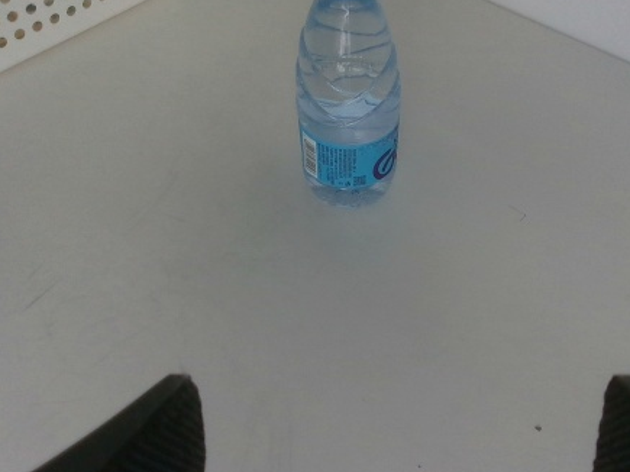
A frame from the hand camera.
Q1. Please tell me the depth of pixel (194, 246) as seen from the camera. Reply in plain English.
A1. The distance between the camera and pixel (194, 246) comes out to 44.7 cm.

Q2. Estimate depth: pixel (138, 300). Reply in plain English.
A2. The distance between the lens and pixel (138, 300) is 42.1 cm.

Q3. Say how far pixel (206, 55) is from pixel (35, 277). Reply in plain English.
A3. In the real scene, pixel (206, 55) and pixel (35, 277) are separated by 24.9 cm, point to point.

Q4. what is distance between pixel (154, 57) and pixel (510, 449)
Reply in plain English.
A4. The actual distance between pixel (154, 57) and pixel (510, 449) is close to 43.6 cm.

Q5. How much extra depth does pixel (154, 57) have over pixel (35, 277)? Reply in plain English.
A5. Along the viewing axis, pixel (154, 57) lies beyond pixel (35, 277) by 14.8 cm.

Q6. Of pixel (510, 449) and pixel (487, 19), which one is farther from the camera? Reply in plain English.
A6. Given pixel (487, 19) and pixel (510, 449), the farther one from the lens is pixel (487, 19).

Q7. Could you estimate how far pixel (206, 55) is from the camera? Reply in plain English.
A7. The depth of pixel (206, 55) is 58.4 cm.

Q8. Please compute the straight-line distance between pixel (194, 246) and pixel (487, 19). Reply in plain English.
A8. A straight line from pixel (194, 246) to pixel (487, 19) would be 35.2 cm long.

